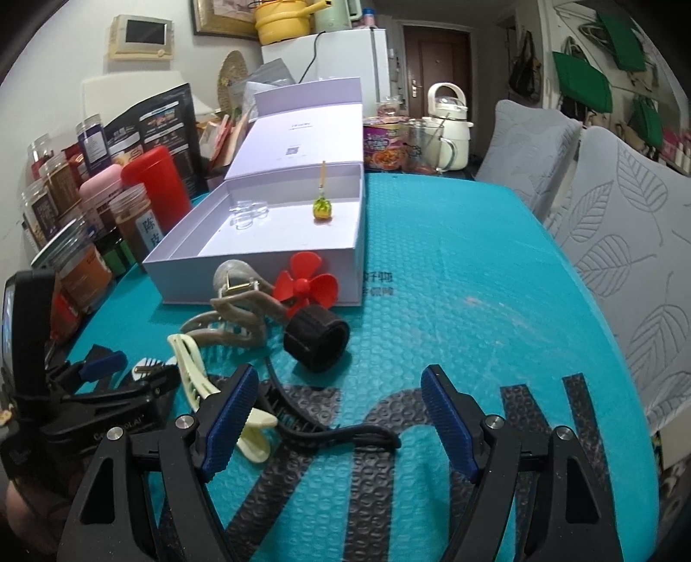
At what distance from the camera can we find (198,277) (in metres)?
0.224

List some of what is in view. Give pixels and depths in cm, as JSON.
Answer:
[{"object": "snack tub", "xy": [385, 145], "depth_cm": 46.4}, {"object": "cream kettle", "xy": [449, 126], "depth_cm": 41.2}]

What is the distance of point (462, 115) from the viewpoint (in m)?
0.406

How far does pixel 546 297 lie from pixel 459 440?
0.715 feet

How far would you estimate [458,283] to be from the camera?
23.4 cm

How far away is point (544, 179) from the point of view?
1.462 feet

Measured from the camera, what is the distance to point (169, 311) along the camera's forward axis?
0.809 feet

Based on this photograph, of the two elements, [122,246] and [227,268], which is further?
[122,246]

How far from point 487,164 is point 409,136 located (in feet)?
1.685

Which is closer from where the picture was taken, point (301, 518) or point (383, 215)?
point (301, 518)

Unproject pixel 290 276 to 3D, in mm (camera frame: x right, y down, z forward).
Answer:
(-37, -14, 200)

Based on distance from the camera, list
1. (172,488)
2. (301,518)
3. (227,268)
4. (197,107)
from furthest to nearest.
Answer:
(197,107), (227,268), (301,518), (172,488)

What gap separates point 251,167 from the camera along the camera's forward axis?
0.373 m

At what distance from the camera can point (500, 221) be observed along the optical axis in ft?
0.990

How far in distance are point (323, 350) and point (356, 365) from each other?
0.034 metres

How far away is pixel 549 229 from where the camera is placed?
36.4 centimetres

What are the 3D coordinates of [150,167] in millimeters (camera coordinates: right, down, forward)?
(-310, -209, 316)

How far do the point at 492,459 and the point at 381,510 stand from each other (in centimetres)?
9.6
